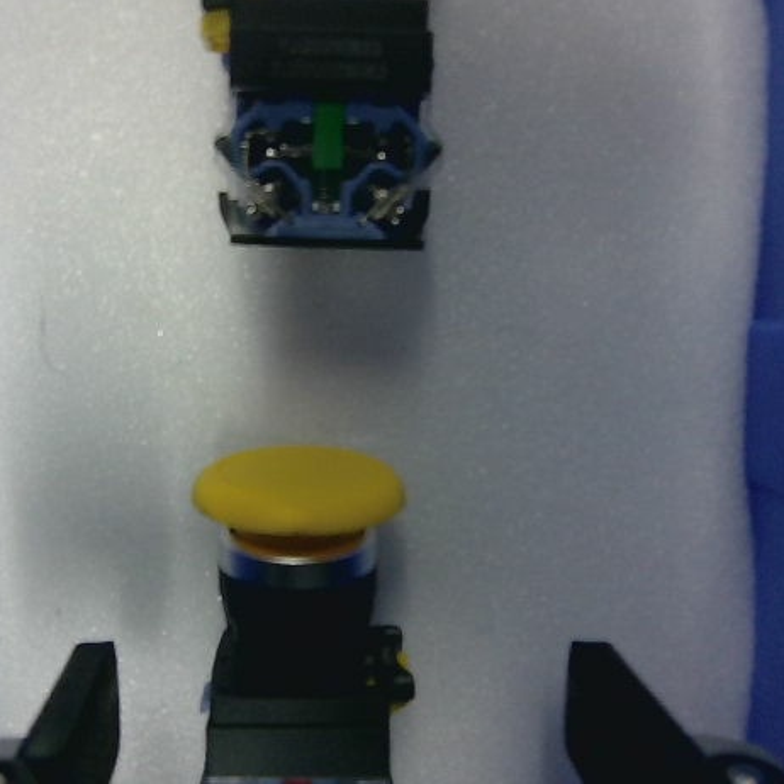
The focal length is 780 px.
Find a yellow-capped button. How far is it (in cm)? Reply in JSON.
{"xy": [268, 491], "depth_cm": 14.9}
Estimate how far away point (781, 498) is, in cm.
16.2
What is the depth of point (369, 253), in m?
0.170
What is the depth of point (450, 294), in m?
0.170
